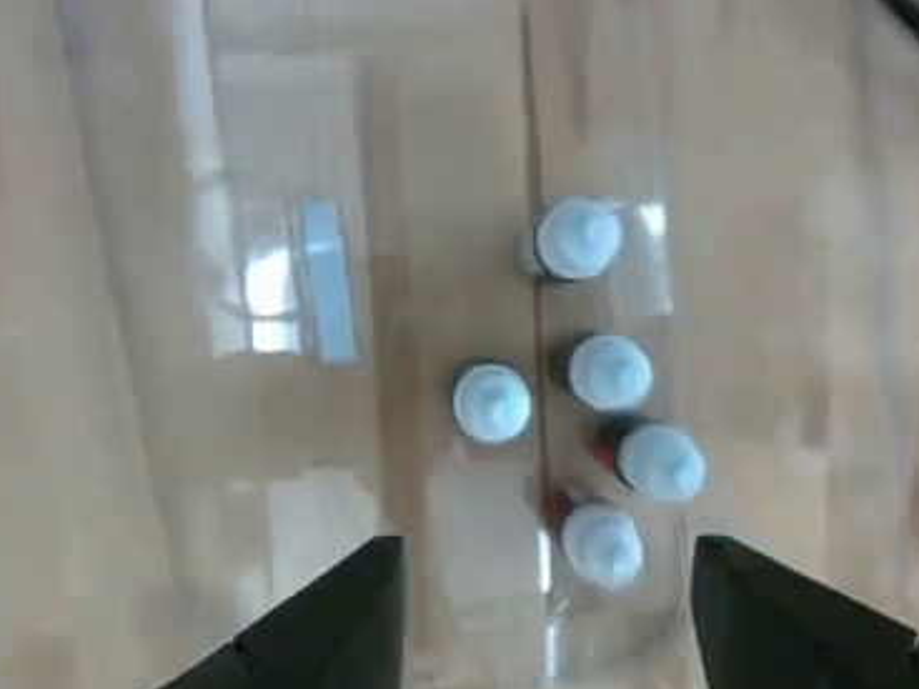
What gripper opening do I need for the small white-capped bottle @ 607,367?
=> Something like 2.0 cm.
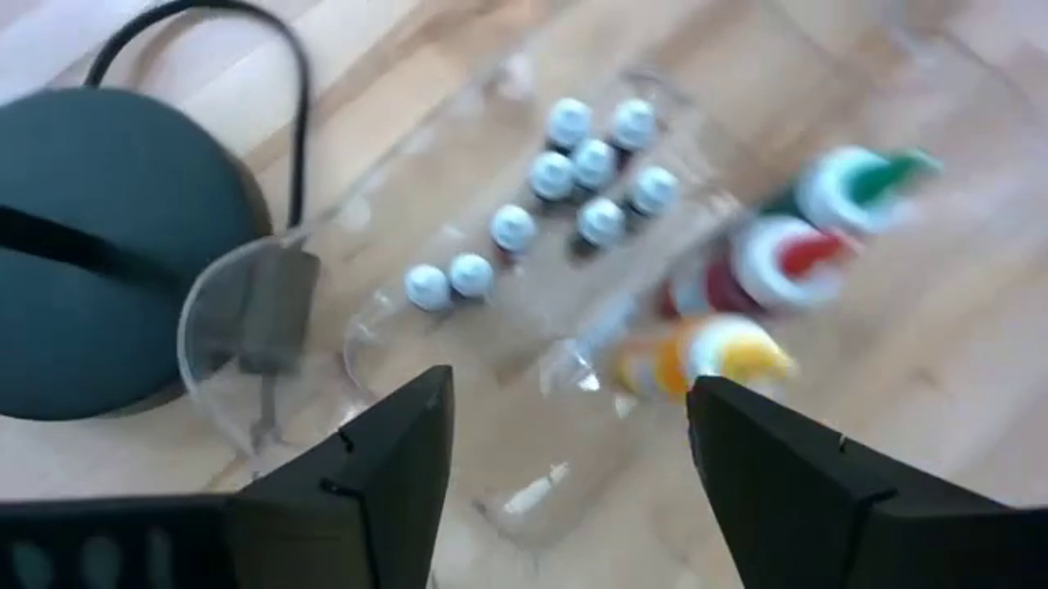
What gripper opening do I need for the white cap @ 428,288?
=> Something like 1.9 cm.
